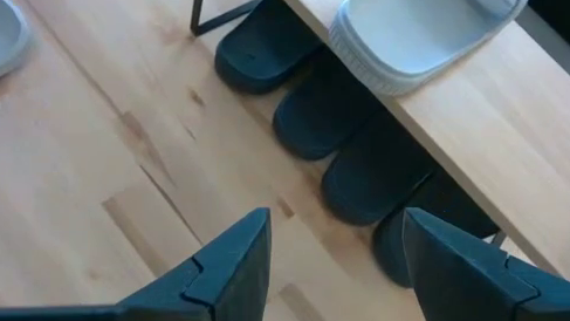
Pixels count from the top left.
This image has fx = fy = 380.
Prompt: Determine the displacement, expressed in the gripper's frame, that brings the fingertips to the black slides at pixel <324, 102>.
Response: Right by 0.003 m, down by 0.032 m, forward by 0.305 m.

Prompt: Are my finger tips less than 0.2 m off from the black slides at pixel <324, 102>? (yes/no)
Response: No.

